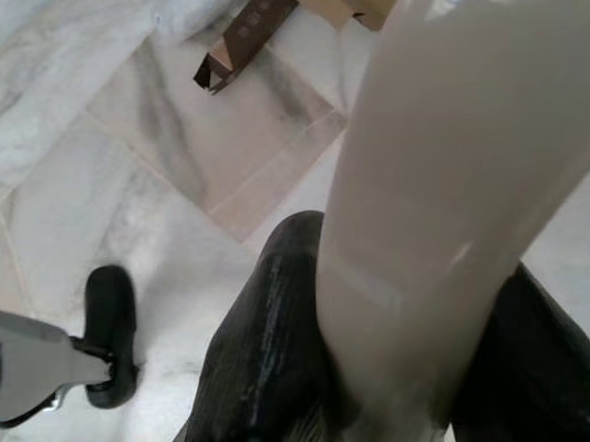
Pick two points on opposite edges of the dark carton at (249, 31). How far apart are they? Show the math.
True span ≈ 5.6 cm
Opposite edges: (234, 18), (264, 44)
Apparent span = √((264 − 234)² + (44 − 18)²) = 40 px
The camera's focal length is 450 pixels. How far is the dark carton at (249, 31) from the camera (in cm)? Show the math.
Distance from the camera = focal length × true span ÷ apparent span = 450 × 5.6 ÷ 40 = 63.0 cm
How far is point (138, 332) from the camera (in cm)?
68.6
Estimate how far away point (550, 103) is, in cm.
6.4
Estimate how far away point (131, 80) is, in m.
0.699
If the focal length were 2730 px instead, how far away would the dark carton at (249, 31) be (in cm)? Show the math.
Distance from the camera = focal length × true span ÷ apparent span = 2730 × 5.6 ÷ 40 = 382.2 cm
